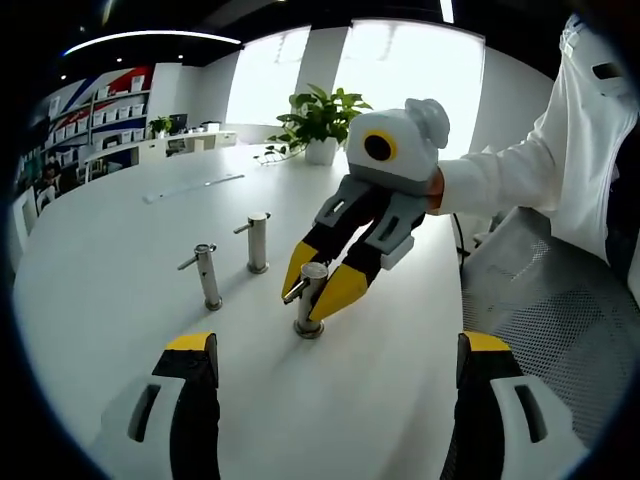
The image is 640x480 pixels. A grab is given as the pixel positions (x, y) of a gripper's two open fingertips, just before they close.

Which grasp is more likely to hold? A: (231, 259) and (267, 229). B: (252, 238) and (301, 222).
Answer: A

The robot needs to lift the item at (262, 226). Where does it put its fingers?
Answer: [[221, 254], [282, 235]]

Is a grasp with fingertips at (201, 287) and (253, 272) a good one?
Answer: No

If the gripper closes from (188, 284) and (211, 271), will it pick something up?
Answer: No

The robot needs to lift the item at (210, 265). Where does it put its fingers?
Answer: [[163, 294], [240, 267]]

